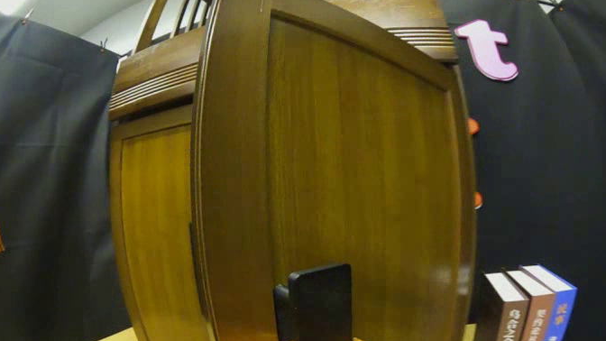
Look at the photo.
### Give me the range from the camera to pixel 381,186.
22.4 centimetres

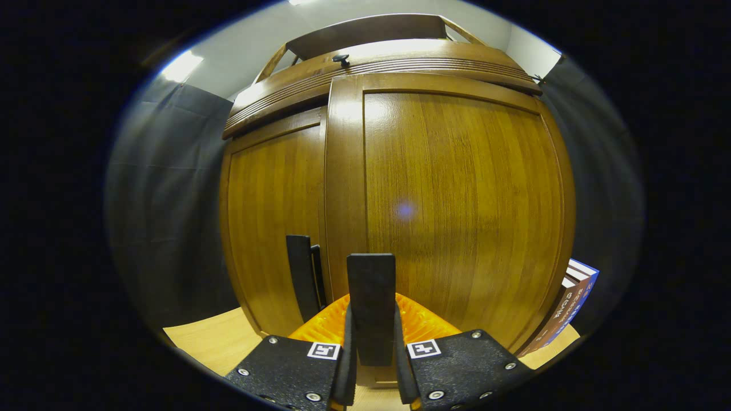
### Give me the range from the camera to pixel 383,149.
18.5 centimetres

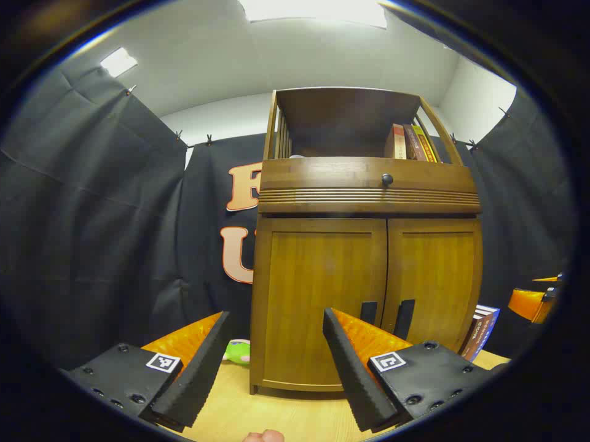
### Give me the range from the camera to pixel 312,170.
45.1 centimetres

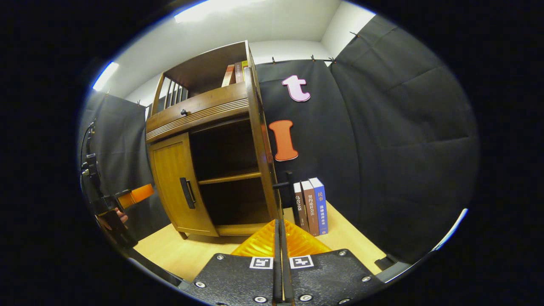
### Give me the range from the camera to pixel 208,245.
52.7 centimetres

